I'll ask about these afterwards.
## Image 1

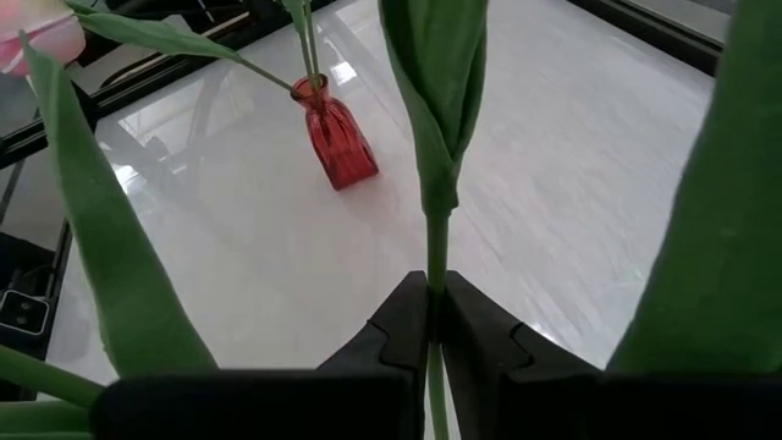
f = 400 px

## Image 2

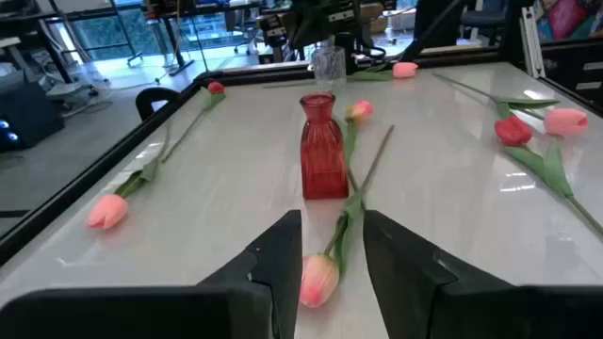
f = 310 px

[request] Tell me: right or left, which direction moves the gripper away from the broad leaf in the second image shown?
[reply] Left.
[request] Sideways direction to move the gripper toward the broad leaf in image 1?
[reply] Left.
